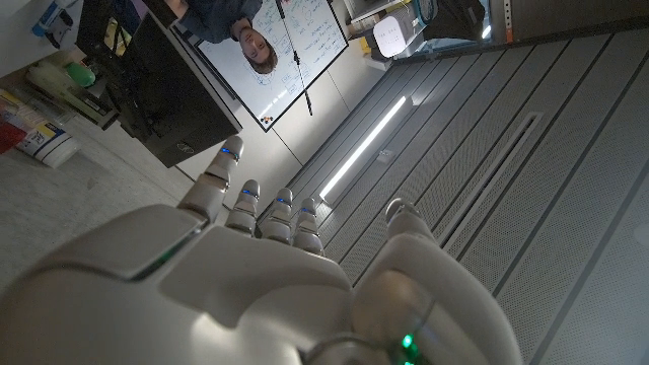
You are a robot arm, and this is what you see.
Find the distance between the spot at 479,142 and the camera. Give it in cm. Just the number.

155.9

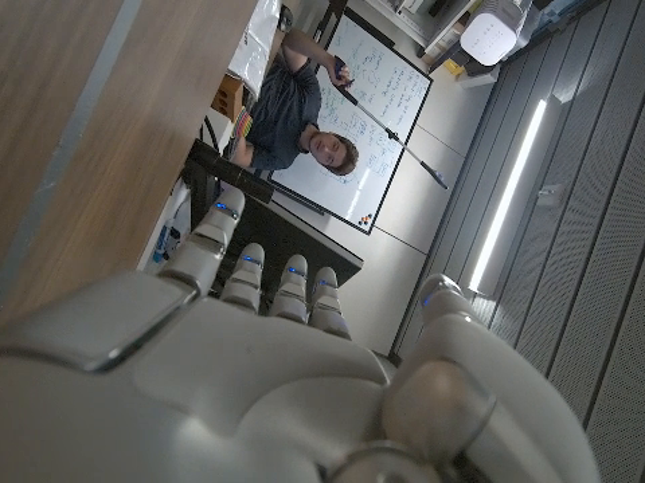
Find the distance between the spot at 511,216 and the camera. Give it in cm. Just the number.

171.2

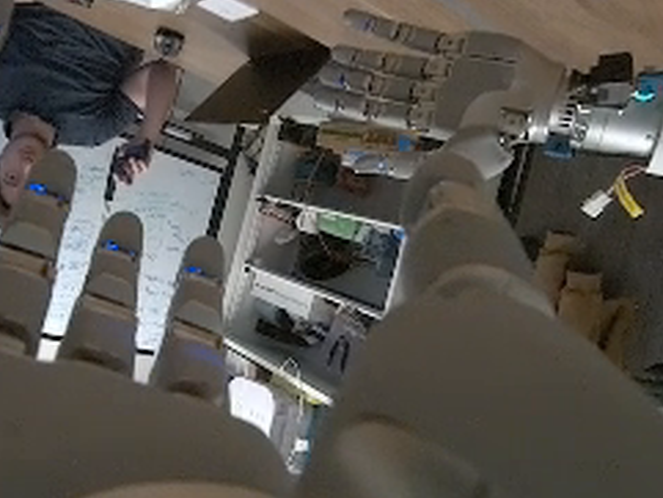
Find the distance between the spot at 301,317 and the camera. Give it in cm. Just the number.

271.8

